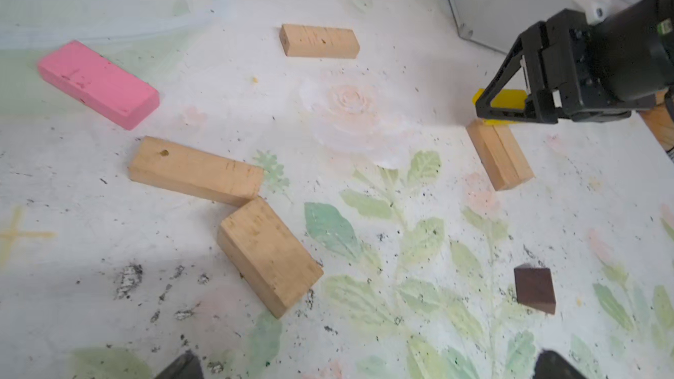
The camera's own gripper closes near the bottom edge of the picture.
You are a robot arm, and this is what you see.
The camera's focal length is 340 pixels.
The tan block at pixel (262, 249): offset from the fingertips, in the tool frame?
left: 0.059 m, down: 0.033 m, forward: 0.097 m
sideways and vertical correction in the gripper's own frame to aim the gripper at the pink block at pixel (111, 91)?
left: 0.163 m, up: 0.037 m
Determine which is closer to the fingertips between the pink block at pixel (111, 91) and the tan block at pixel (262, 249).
the tan block
